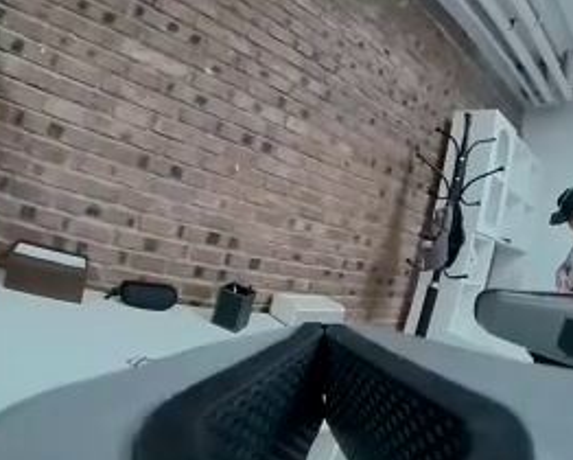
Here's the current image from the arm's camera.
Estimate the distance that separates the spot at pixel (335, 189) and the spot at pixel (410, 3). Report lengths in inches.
roughly 44.2 inches
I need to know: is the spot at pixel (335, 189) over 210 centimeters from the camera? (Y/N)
N
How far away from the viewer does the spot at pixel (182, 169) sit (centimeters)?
roughly 100.6 centimeters
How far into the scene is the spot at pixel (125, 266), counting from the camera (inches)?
roughly 38.3 inches
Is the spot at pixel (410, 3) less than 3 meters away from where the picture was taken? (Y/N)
Y
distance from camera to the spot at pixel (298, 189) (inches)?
roughly 49.5 inches
